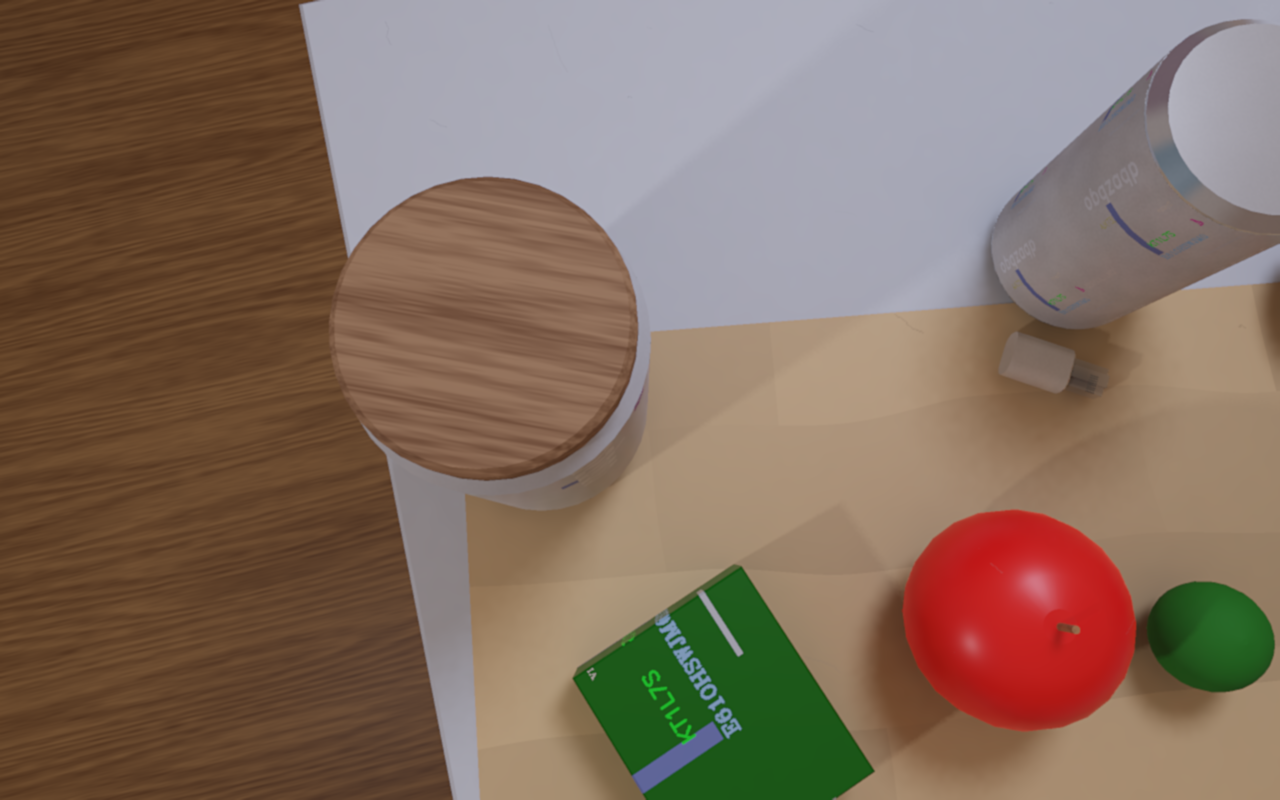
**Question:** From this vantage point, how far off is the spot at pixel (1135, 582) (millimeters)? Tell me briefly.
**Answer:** 350 millimetres.

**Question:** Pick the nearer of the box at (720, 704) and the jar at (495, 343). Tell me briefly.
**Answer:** The jar.

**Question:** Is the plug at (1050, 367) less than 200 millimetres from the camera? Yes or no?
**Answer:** No

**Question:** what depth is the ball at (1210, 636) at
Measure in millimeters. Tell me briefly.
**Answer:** Roughly 310 millimetres from the viewpoint.

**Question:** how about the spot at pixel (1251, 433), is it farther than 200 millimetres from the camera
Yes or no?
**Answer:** Yes

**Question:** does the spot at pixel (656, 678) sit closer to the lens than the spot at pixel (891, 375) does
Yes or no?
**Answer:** Yes

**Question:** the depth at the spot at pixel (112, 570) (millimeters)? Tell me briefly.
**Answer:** Roughly 1106 millimetres.

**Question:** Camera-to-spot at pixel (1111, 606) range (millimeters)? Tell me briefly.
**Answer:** 284 millimetres from the camera.

